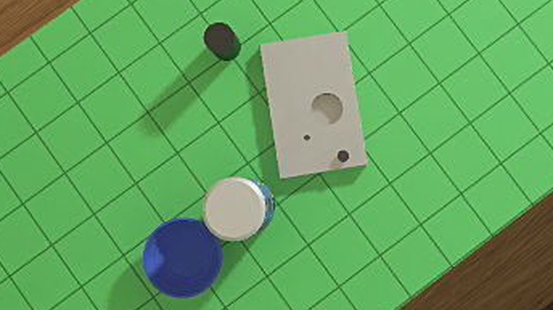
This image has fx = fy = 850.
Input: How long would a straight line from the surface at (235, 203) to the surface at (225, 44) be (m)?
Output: 0.187
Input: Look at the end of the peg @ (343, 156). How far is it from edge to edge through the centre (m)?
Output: 0.014
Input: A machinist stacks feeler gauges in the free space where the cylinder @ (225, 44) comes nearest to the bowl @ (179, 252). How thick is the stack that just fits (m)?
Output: 0.188
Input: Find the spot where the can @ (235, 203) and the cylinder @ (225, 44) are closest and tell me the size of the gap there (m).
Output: 0.142
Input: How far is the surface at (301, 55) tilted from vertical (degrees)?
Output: 90
